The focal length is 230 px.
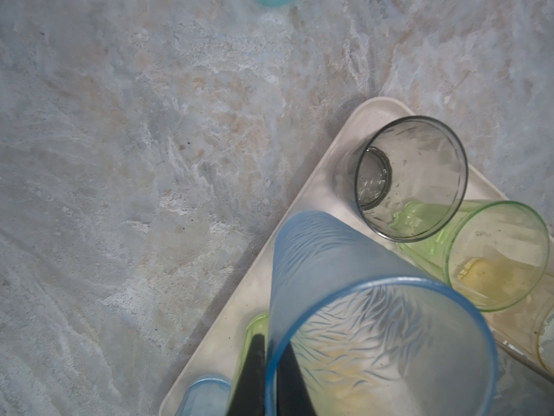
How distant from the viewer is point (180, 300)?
232 millimetres

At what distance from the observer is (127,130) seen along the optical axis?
0.208 m

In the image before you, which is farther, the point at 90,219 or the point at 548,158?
the point at 548,158

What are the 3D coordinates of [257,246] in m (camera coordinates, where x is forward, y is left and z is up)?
(0.231, 0.020, -0.036)

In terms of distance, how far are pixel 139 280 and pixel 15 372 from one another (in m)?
0.158

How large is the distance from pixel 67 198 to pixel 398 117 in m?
0.313

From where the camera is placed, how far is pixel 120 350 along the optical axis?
235 millimetres

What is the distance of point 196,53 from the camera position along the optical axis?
0.668 ft

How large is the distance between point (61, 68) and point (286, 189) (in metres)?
0.216

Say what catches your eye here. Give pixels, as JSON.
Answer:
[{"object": "tall blue glass", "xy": [325, 259]}]

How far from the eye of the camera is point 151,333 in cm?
23.5

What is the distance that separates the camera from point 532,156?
23.8cm

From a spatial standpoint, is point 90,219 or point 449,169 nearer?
point 449,169

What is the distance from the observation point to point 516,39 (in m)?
0.221

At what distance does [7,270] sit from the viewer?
21.7cm

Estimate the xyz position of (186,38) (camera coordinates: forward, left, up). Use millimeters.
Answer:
(202, 78, 136)

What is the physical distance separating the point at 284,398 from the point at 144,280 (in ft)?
0.695
